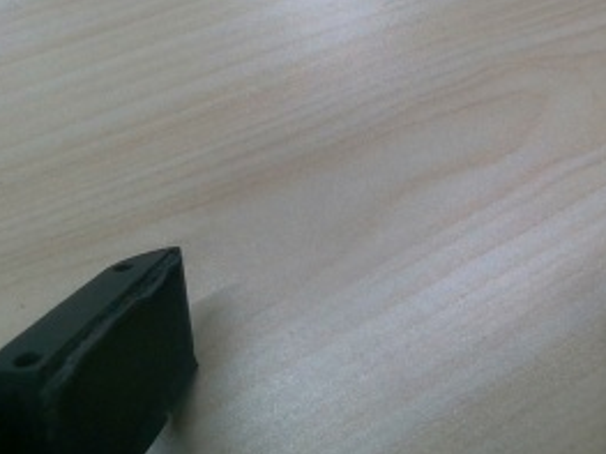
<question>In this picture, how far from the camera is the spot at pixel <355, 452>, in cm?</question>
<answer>8.9 centimeters from the camera.</answer>
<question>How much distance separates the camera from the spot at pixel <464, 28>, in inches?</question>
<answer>Close to 5.5 inches.</answer>
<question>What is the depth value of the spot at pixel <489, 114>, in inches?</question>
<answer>Close to 4.9 inches.</answer>
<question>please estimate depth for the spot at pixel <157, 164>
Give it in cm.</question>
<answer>12.8 centimeters.</answer>
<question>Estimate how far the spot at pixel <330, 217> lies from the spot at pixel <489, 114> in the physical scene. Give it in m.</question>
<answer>roughly 0.051 meters</answer>
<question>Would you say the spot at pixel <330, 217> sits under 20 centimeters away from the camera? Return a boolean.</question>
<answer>True</answer>
